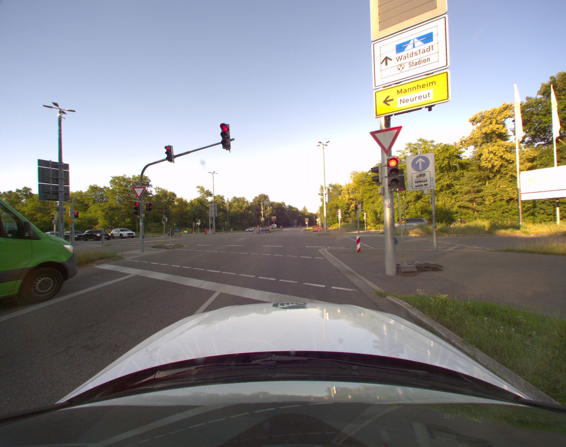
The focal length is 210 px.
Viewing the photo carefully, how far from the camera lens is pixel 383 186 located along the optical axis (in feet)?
19.6

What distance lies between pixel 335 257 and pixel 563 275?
5.92 meters

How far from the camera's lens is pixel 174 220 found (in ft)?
219

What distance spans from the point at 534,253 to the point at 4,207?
16033 mm

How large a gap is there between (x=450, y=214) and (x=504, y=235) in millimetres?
23206

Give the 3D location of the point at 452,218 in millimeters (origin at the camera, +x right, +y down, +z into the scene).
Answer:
(27055, -679, 34641)

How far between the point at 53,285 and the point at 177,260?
15.5 feet

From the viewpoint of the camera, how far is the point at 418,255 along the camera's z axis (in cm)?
874

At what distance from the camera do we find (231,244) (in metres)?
16.3

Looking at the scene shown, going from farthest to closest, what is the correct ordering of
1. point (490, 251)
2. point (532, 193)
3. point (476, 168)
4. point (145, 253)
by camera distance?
point (476, 168)
point (532, 193)
point (145, 253)
point (490, 251)

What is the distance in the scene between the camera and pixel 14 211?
3993 mm

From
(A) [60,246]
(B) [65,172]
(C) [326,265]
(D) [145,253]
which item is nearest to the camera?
(A) [60,246]

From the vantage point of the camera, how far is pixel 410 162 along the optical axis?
5.51 metres

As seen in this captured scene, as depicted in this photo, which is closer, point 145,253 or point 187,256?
point 187,256

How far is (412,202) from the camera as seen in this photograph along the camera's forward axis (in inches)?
1533

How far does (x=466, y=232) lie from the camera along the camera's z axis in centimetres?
1620

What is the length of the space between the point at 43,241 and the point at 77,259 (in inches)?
34.9

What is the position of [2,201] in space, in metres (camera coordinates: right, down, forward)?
(-5.17, -0.37, 3.84)

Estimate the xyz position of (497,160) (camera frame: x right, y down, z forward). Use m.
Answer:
(31.79, -9.27, 31.95)

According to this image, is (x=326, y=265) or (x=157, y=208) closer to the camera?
(x=326, y=265)

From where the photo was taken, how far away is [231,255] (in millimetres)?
10279

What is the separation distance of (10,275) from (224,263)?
16.9 feet

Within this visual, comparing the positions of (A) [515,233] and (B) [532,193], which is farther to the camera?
(B) [532,193]
